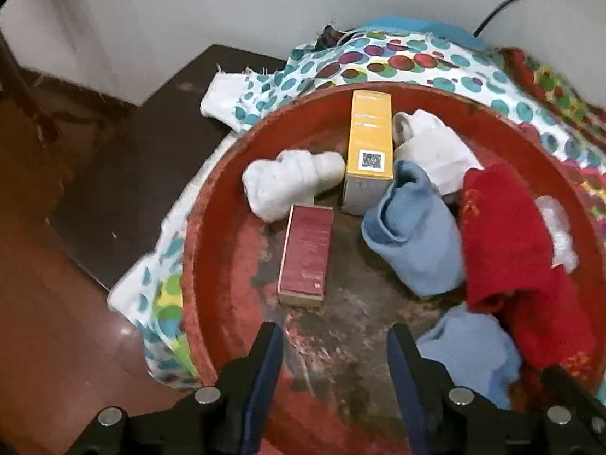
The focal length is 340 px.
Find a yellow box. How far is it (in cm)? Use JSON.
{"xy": [368, 165], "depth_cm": 21.2}
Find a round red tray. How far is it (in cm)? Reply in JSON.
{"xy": [334, 427], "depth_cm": 18.7}
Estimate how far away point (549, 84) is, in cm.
34.4
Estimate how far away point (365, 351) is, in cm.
21.1
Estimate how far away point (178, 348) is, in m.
0.20
